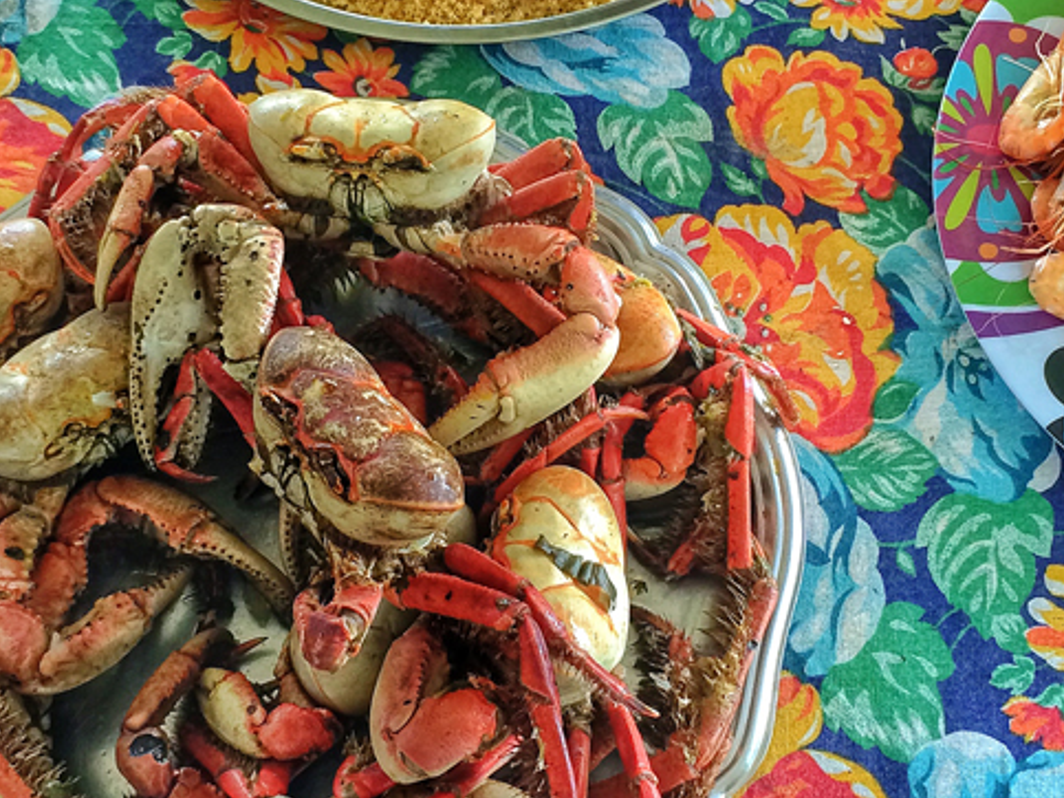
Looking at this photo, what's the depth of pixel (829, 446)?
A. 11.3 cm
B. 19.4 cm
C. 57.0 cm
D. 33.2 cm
C.

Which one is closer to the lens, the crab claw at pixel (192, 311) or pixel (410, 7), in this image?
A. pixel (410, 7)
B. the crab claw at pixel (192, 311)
B.

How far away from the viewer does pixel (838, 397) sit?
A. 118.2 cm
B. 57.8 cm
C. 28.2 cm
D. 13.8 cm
B.

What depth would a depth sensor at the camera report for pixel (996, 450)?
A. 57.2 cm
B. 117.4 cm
A.

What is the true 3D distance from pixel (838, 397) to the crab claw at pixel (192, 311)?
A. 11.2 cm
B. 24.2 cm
B.

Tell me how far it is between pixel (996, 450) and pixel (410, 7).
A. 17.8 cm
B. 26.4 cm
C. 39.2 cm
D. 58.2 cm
B.

